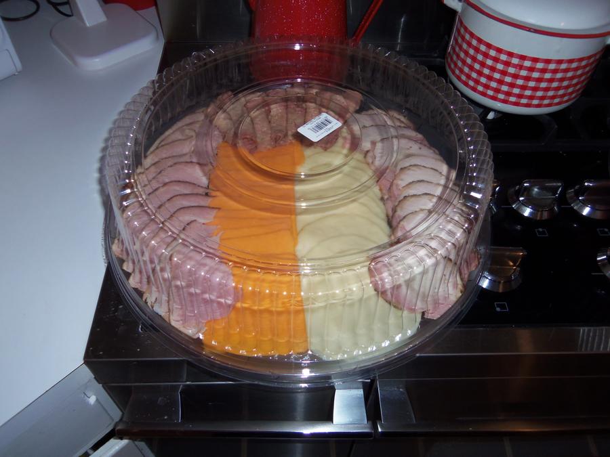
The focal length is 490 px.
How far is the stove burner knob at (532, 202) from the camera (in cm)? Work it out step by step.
Endpoints: (507, 197), (559, 197)
Actual span ≈ 6.6 cm
Span in pixels = 559 - 507 = 52 px
Distance from the camera = focal length * actual span / span in pixels = 490 * 6.6 / 52 = 62.2 cm
